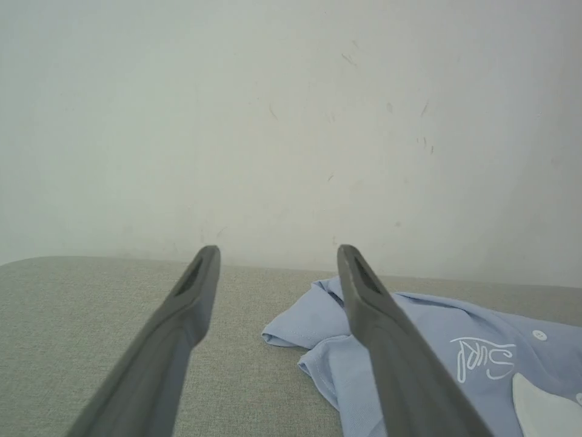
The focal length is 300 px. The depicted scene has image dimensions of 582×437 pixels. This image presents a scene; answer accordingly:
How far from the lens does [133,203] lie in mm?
554

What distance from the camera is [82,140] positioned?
50.9 centimetres

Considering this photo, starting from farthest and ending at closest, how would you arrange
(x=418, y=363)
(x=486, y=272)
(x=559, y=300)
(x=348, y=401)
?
(x=486, y=272)
(x=559, y=300)
(x=348, y=401)
(x=418, y=363)

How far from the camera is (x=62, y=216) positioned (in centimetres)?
55.7

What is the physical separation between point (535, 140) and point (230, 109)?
553 millimetres

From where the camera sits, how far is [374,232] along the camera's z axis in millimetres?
596

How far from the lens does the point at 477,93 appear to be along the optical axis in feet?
1.667

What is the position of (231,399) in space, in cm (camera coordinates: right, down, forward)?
(-4.8, 14.6, 23.1)

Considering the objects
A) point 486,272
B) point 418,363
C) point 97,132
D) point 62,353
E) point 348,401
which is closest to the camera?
point 418,363

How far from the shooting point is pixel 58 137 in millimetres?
505

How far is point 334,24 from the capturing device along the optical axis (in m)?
0.464

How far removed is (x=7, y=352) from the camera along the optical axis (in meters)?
0.255

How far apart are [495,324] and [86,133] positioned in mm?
643

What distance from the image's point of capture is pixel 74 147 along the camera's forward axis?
0.513 meters

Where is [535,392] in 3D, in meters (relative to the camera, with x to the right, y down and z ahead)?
(0.218, 0.155, 0.247)

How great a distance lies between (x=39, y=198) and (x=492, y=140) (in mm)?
843

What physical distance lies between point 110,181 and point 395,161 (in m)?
0.520

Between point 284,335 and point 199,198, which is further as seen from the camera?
point 199,198

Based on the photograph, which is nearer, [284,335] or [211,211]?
[284,335]

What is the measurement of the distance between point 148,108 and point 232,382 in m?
0.448

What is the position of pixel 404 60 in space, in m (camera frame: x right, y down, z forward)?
(0.183, -0.255, 0.486)

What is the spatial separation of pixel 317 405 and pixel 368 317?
199 millimetres

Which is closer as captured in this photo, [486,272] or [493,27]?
[493,27]
